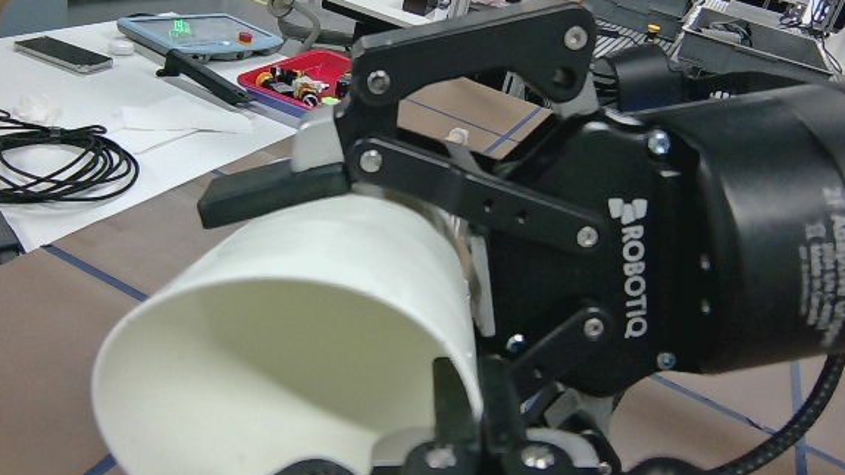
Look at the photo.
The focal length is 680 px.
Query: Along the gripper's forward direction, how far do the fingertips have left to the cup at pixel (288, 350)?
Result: Estimated 22mm.
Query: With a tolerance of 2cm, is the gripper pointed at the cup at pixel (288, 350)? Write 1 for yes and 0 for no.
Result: 0
